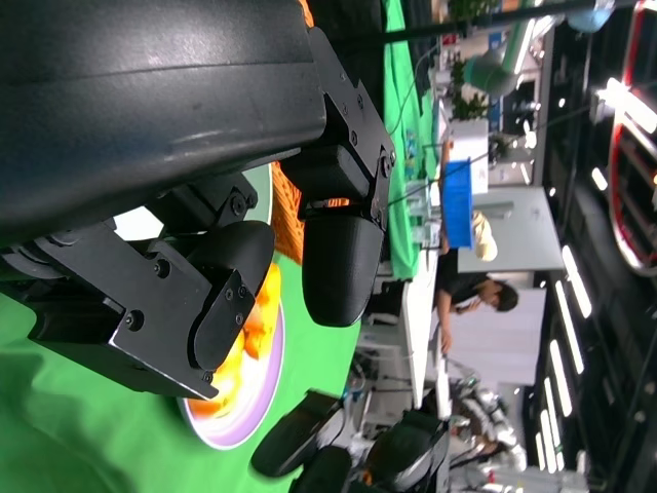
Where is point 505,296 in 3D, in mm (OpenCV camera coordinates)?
(1347, 387, 3194)

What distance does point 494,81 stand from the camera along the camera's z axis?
4.648 ft

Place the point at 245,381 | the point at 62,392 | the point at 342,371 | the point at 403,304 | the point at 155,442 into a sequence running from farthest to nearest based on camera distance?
the point at 403,304 → the point at 342,371 → the point at 245,381 → the point at 155,442 → the point at 62,392

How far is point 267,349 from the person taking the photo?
17.26 inches

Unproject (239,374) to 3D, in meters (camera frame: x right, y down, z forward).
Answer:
(-0.108, 0.142, 0.453)

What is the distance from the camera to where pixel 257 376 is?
49.6cm

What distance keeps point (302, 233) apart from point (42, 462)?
11.35 inches

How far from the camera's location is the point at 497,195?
5.438ft

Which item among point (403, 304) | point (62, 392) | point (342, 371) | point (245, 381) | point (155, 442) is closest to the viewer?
point (62, 392)

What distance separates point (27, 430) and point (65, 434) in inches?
1.12

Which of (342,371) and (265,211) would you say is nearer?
(265,211)

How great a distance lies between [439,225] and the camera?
1.27 m

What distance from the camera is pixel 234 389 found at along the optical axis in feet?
1.43

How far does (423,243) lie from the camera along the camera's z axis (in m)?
1.27

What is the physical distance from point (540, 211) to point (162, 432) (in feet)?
5.13

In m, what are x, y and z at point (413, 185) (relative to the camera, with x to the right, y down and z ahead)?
(0.228, -0.182, 1.190)

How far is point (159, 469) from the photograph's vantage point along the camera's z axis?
1.206ft

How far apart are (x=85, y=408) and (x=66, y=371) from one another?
0.117 feet

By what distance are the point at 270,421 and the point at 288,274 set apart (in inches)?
8.27

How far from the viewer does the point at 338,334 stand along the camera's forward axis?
2.723 feet

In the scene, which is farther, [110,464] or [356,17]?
[356,17]

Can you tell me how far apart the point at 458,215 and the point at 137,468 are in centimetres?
106.9

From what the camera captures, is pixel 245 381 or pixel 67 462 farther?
pixel 245 381
